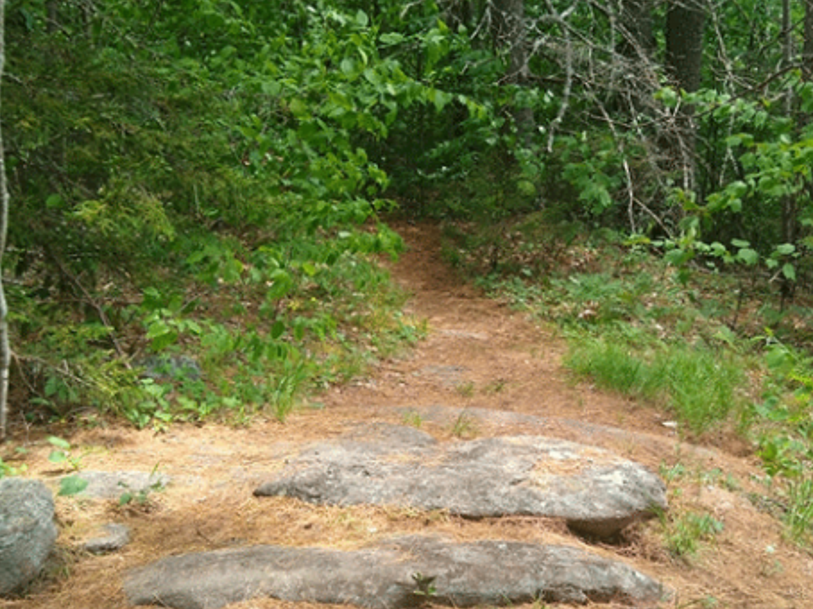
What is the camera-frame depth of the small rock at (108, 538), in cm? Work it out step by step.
Edge pixels: (85, 552), (126, 526)
Physical size across the line of sight: about 22.1 cm
Size in pixels = sqrt((126 - 85)^2 + (552 - 526)^2) = 49 px
Focal length: about 810 px
Depth = focal length * physical size / size in pixels = 810 * 22.1 / 49 = 365.3 cm
